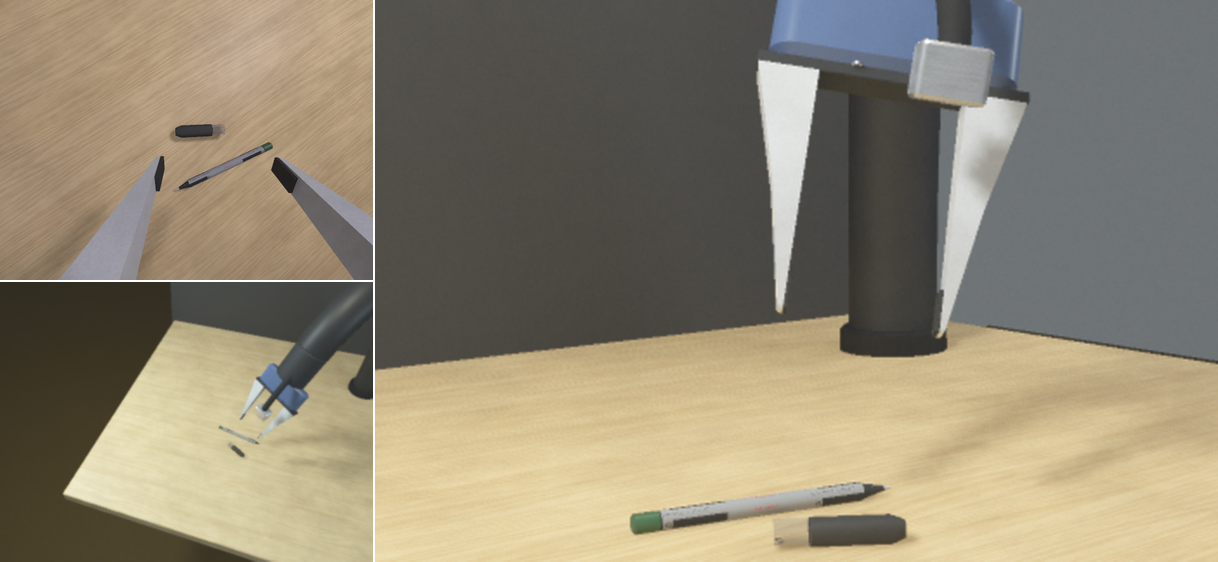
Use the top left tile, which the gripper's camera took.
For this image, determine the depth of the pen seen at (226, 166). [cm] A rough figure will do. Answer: Its depth is about 18 centimetres.
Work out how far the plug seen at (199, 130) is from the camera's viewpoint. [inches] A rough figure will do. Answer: Maybe 7 inches.
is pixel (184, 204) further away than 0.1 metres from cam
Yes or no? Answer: Yes.
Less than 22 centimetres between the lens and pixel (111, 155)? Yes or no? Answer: Yes.
